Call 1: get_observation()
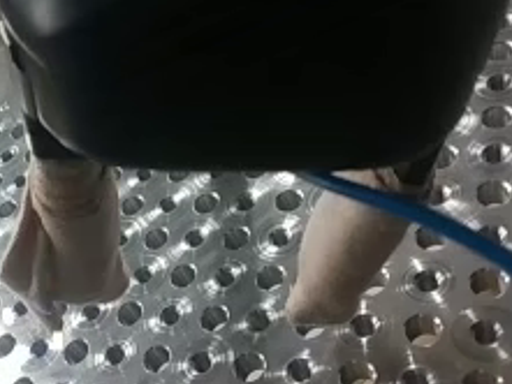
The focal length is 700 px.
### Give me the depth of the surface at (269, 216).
216 millimeters

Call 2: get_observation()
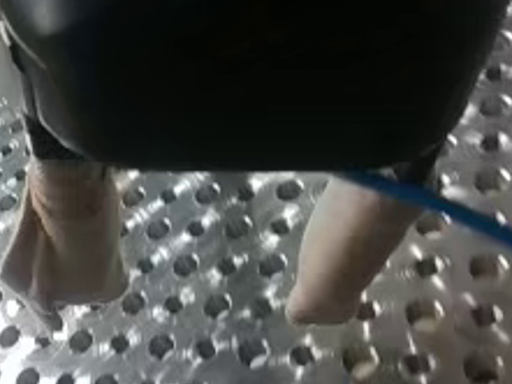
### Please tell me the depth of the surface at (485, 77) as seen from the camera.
225 millimeters

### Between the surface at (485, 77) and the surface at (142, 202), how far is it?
114 millimeters

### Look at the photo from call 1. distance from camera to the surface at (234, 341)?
191 millimeters

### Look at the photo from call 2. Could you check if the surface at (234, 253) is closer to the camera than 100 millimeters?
no

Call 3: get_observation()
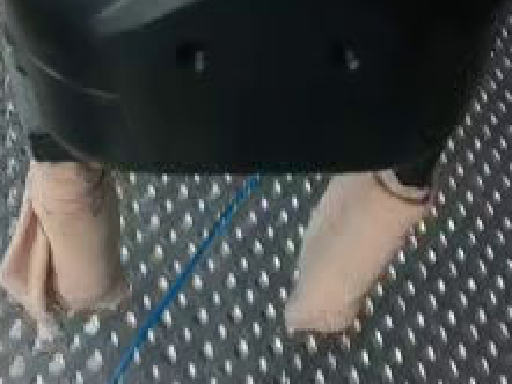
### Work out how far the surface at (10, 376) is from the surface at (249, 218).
167 millimeters

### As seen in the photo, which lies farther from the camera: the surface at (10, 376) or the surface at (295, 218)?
the surface at (295, 218)

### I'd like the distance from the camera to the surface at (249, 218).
429 millimeters

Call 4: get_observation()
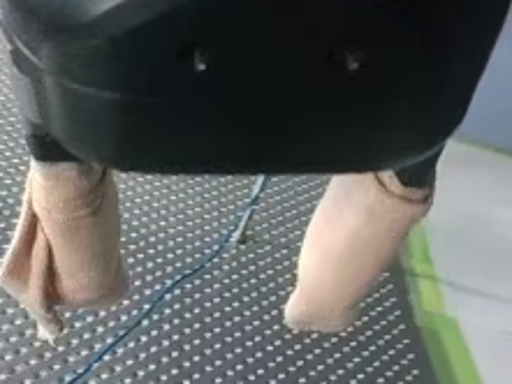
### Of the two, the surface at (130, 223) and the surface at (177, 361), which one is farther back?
the surface at (130, 223)

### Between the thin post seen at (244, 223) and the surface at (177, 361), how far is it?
215 millimeters

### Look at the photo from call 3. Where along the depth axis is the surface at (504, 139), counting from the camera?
517 millimeters

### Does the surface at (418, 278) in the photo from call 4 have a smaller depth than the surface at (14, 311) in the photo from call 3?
no

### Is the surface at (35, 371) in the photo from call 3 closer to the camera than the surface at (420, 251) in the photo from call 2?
no

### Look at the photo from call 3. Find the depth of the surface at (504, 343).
428 millimeters

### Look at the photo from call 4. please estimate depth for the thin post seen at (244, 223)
787 millimeters

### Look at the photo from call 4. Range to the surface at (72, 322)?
609 millimeters

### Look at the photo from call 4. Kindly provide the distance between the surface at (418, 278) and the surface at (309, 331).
196 millimeters

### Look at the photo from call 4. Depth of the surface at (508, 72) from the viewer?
1414 millimeters

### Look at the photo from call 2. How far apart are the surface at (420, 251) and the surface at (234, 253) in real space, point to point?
53 millimeters

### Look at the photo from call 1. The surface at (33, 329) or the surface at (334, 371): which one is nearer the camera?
the surface at (334, 371)

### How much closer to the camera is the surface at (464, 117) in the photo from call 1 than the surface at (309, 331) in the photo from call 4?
485 millimeters

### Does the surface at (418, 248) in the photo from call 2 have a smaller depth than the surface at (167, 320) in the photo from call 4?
yes

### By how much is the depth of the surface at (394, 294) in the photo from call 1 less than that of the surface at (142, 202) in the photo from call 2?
52 millimeters

